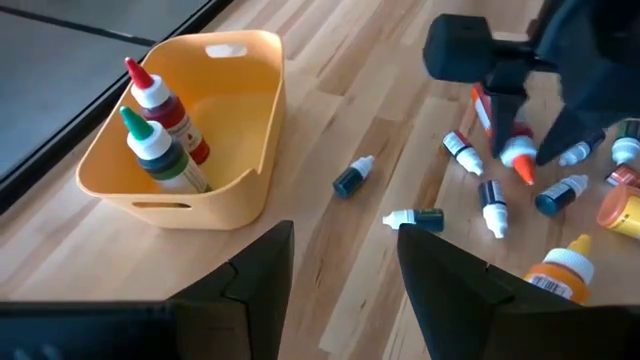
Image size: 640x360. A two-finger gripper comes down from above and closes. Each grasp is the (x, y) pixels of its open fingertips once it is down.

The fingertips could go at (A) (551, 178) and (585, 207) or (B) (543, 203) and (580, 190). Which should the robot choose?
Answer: A

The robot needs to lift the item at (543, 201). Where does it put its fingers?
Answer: [[540, 180], [582, 213]]

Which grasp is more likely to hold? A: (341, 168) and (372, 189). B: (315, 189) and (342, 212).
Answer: A

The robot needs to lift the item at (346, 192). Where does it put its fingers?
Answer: [[342, 167], [372, 190]]

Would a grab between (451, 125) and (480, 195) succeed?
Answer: No

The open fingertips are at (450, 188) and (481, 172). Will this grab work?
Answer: No

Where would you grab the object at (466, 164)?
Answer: [[444, 165], [479, 151]]

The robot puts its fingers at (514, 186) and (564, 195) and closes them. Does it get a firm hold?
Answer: No

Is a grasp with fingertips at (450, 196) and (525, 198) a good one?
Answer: Yes

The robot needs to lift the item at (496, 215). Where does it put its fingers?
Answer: [[466, 212], [514, 214]]

